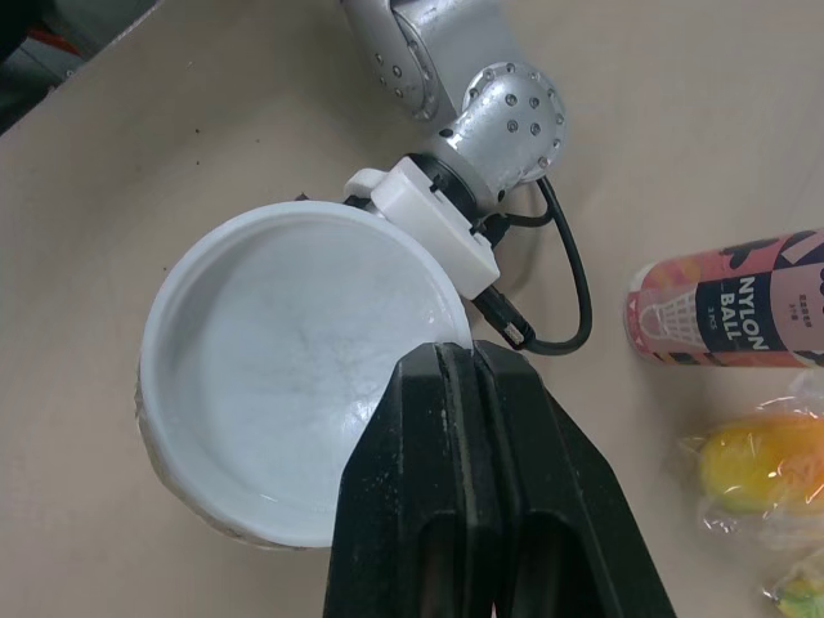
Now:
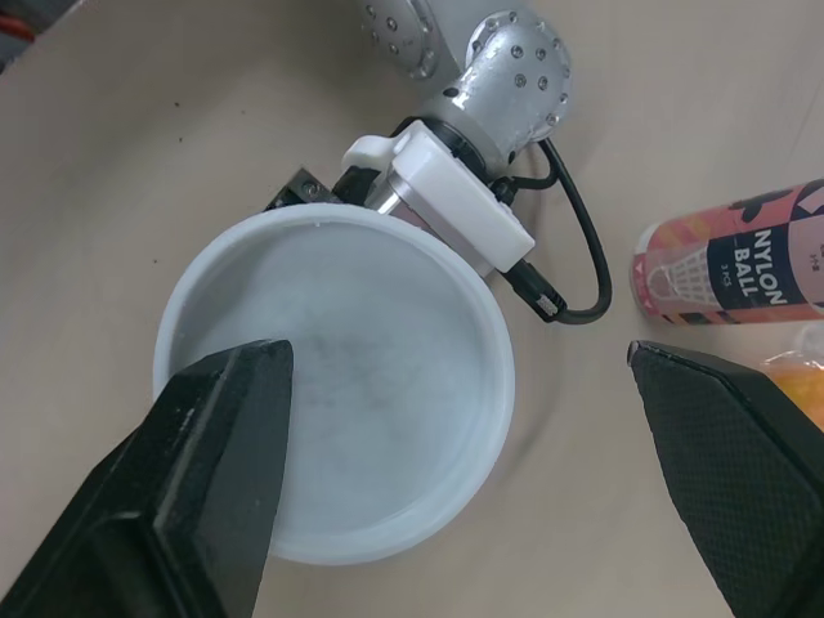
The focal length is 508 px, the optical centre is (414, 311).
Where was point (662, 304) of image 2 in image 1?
[652, 342]
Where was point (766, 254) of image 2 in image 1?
[749, 300]
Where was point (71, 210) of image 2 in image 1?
[93, 223]
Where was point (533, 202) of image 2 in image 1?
[531, 239]
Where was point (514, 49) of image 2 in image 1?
[508, 97]
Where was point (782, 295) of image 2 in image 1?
[763, 341]
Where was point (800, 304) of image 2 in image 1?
[780, 351]
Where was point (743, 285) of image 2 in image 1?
[728, 328]
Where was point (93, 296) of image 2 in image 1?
[106, 303]
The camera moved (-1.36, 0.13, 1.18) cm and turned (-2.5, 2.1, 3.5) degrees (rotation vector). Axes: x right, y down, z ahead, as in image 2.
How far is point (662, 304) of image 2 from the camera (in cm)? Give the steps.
In image 1: (652, 342)
Lens distortion: small
Without the rotation = (652, 342) rotated by (2.5, -2.1, -3.5) degrees = (630, 306)
Parallax in x = 630 - 662 = -32 px
Pixels from centre = 630 - 414 = 216 px
Depth = (focal length × move right - pixels from centre × move ahead) / parallax = (508 × (-1.36) - 216 × 1.18) / (-32) = (-690.88 - 254.88) / (-32) = -945.76 / (-32) = 29.6 cm
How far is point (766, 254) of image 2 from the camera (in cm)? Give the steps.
In image 1: (749, 300)
Lens distortion: small
Without the rotation = (749, 300) rotated by (2.5, -2.1, -3.5) degrees = (722, 259)
Parallax in x = 722 - 766 = -44 px
Pixels from centre = 722 - 414 = 308 px
Depth = (focal length × move right - pixels from centre × move ahead) / parallax = (508 × (-1.36) - 308 × 1.18) / (-44) = (-690.88 - 363.44) / (-44) = -1054.32 / (-44) = 24.0 cm
